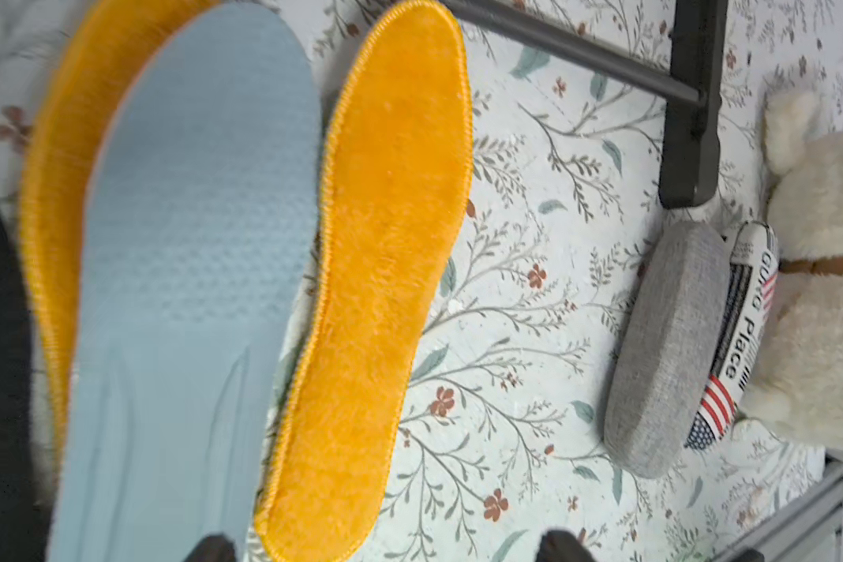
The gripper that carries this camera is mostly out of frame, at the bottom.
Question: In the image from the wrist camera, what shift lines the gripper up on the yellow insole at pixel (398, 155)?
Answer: Lining up the fingers on the yellow insole at pixel (398, 155) means moving them 0.2 cm to the left and 2.1 cm up.

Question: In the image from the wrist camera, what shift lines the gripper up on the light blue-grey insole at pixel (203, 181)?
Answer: Lining up the fingers on the light blue-grey insole at pixel (203, 181) means moving them 7.1 cm to the left and 2.6 cm up.

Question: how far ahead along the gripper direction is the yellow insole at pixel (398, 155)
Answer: The fingertips would draw even with the yellow insole at pixel (398, 155) after a forward move of 16.8 cm.

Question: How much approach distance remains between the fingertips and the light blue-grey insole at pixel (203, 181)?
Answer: Moving straight along its axis, the tool tip reaches the level of the light blue-grey insole at pixel (203, 181) after 12.1 cm.

